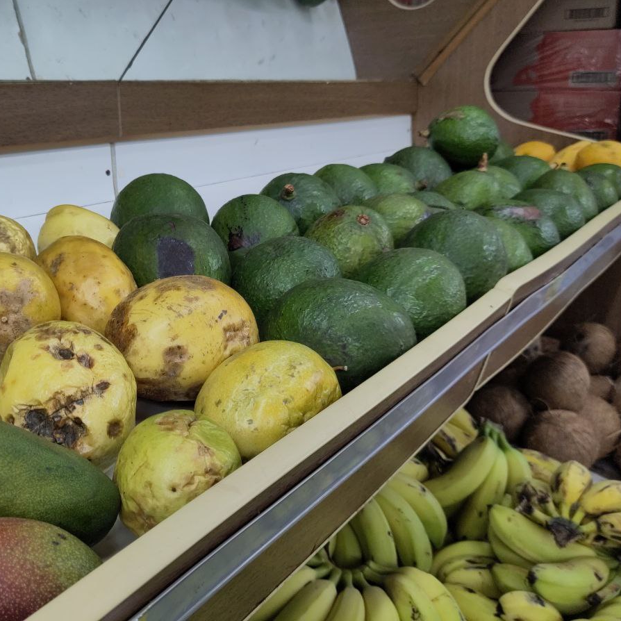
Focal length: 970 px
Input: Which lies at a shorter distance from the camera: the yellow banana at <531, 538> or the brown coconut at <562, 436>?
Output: The yellow banana.
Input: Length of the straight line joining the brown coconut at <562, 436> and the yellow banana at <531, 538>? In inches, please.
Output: 11.5 in.
